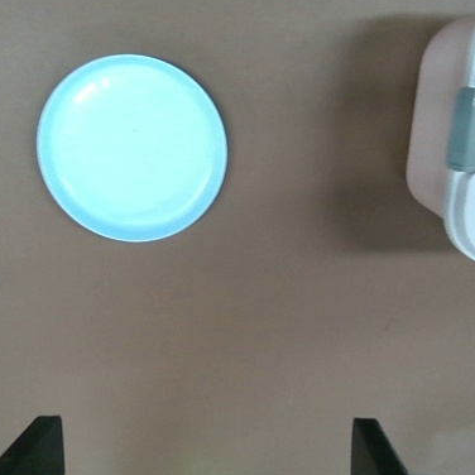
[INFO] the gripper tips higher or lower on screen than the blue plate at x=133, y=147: lower
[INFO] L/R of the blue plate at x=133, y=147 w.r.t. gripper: left
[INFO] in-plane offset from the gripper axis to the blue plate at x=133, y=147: 97 millimetres left, then 148 millimetres up
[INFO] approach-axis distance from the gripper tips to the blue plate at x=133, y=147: 350 millimetres
